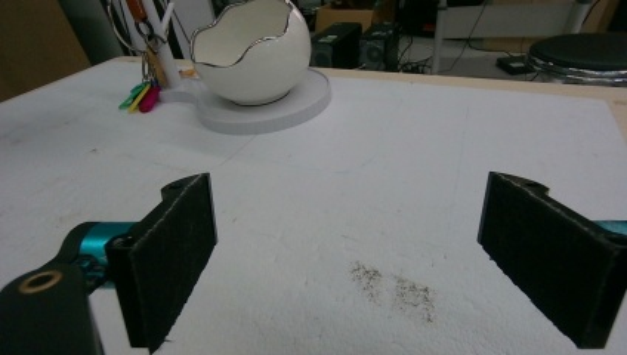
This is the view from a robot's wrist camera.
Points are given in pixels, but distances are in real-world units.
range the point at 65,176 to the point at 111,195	3.1 inches
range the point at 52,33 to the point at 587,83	87.5 inches
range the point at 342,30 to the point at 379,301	69.9 inches
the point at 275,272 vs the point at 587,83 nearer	The point at 275,272
